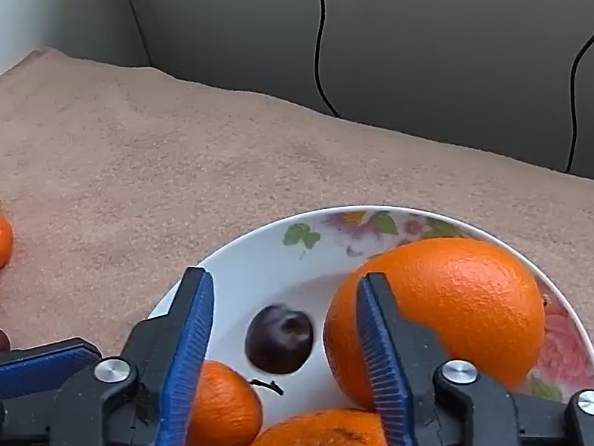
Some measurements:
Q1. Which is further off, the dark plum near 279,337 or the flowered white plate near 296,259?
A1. the flowered white plate

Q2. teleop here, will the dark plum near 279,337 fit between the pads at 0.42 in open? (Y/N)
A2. N

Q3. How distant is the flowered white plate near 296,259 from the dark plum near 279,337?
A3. 53 mm

